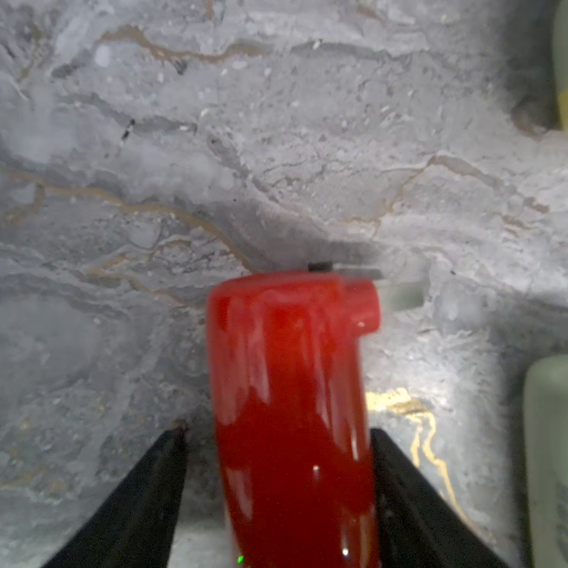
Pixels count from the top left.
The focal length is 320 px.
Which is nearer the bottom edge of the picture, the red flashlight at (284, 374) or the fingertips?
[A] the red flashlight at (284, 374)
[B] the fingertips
[B] the fingertips
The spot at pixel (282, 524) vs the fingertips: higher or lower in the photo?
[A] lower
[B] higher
[A] lower
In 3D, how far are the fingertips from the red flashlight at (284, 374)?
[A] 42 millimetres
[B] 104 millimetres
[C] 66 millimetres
[A] 42 millimetres
